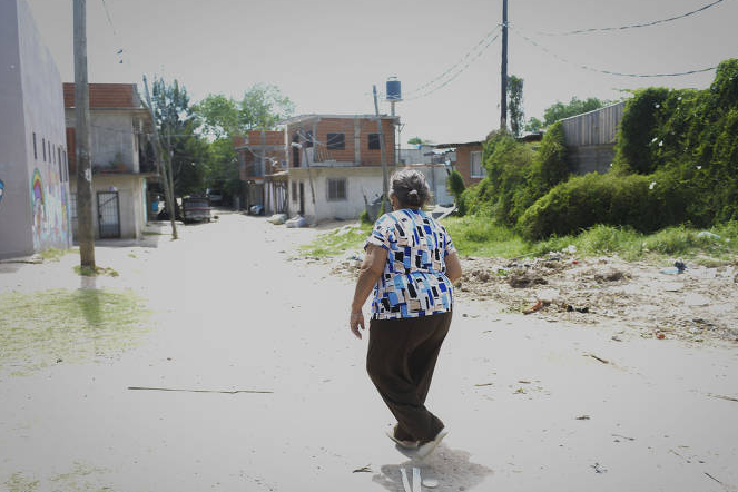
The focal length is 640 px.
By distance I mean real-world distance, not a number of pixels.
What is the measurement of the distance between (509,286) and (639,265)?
94.2 inches

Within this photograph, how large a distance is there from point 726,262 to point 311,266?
9.82m

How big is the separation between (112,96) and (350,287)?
78.1ft

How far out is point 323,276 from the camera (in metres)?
14.4

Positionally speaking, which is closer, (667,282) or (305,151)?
(667,282)

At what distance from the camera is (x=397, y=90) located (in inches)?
1504

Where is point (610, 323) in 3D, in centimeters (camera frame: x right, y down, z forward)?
(309, 99, 802)

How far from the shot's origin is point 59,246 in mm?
20573

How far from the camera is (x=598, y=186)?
49.7 feet

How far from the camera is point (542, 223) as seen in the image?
1582cm

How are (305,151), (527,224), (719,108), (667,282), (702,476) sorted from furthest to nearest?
(305,151) > (527,224) > (719,108) > (667,282) > (702,476)

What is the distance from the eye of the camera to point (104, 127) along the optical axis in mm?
31236

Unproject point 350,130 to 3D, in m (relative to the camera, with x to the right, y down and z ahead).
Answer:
(-1.19, -7.40, 41.10)

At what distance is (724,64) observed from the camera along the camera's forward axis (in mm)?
13421

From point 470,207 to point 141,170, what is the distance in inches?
816

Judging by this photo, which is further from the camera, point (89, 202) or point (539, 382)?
point (89, 202)

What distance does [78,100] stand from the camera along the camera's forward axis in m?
14.9

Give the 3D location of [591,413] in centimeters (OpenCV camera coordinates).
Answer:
(172, 129, 482)

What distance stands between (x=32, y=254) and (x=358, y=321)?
1494 cm

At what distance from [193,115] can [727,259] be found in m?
57.5

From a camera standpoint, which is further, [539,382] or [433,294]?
[539,382]

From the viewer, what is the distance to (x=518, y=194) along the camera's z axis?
18620 mm

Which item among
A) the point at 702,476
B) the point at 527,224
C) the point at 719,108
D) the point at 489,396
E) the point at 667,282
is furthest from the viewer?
the point at 527,224
